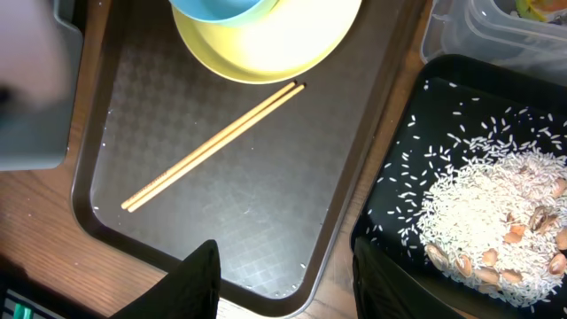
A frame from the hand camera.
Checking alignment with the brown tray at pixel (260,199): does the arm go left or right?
left
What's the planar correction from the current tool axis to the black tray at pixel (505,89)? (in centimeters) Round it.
18 to the right, then 2 up
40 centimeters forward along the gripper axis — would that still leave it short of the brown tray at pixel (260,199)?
No.
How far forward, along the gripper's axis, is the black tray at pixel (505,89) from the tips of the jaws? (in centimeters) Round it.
17
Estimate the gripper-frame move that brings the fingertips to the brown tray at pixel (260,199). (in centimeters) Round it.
2 to the left, then 9 down, then 18 forward
